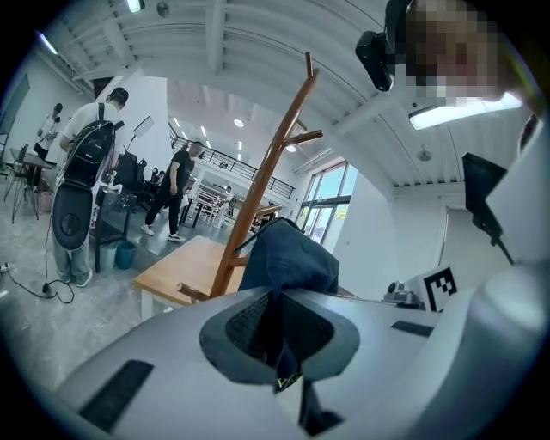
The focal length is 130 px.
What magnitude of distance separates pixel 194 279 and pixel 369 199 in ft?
11.99

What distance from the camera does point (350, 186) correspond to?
12.923ft

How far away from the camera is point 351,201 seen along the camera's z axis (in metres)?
3.31

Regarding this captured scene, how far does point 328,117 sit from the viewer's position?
4.905 feet

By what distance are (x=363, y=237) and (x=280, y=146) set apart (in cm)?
330.0

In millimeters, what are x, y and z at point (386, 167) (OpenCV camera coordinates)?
(2024, -980, 1803)

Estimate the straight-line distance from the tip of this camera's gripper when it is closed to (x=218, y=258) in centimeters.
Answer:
99.9

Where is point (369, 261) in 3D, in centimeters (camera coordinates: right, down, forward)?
(210.7, 89.3, 243.0)

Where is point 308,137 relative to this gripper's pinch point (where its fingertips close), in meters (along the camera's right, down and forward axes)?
(0.066, -0.235, 0.138)

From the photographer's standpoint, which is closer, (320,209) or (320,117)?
(320,117)

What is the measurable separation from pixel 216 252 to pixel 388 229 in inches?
122.33

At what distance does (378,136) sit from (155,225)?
13.868ft

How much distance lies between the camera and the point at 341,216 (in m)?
3.95

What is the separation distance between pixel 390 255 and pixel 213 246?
304.9 centimetres

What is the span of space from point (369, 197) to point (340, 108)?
2316 mm

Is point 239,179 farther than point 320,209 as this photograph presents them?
Yes

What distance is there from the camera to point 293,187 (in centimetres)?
683.7

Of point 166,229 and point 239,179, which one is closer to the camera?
point 166,229

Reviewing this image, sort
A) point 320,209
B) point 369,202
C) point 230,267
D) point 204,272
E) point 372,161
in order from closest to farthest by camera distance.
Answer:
point 230,267 → point 204,272 → point 372,161 → point 369,202 → point 320,209

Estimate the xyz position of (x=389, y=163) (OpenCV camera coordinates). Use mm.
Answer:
(1993, -996, 1683)

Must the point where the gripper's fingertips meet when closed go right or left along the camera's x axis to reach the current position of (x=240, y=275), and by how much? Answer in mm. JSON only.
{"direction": "left", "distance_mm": 238}

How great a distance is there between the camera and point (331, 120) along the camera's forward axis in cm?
153.1

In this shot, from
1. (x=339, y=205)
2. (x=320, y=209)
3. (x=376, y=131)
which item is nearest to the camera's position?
(x=376, y=131)

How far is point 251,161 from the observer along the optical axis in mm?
7137

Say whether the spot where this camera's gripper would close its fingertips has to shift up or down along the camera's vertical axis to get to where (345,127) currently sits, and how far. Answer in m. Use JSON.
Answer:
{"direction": "up", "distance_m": 1.307}

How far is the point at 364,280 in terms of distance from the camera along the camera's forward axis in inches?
93.64

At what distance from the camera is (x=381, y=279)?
204.4cm
